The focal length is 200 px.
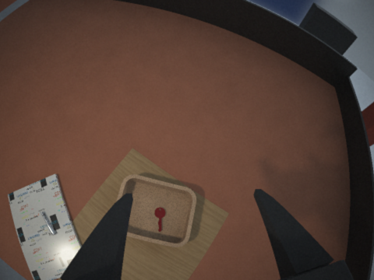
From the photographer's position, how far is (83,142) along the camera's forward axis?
0.435m

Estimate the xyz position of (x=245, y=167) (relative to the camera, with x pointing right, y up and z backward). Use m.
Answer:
(0.153, -0.072, -0.490)

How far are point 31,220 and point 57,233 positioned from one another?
0.242ft

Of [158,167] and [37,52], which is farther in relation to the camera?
[37,52]

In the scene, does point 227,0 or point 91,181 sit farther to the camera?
point 227,0

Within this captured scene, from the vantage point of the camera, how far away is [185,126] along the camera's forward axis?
0.508 m

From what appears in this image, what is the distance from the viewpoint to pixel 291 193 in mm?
480

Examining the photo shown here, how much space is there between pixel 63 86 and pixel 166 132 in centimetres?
34.9

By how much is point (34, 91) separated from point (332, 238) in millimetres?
1038

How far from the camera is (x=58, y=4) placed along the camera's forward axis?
70.8cm

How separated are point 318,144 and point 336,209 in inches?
9.20

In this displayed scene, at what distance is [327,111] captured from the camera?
682 millimetres

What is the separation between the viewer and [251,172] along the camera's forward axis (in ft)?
1.597

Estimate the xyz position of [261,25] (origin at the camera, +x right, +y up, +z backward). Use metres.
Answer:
(0.323, 0.492, -0.705)

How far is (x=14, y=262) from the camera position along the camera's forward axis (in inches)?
10.40

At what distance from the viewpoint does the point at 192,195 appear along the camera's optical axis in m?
0.396

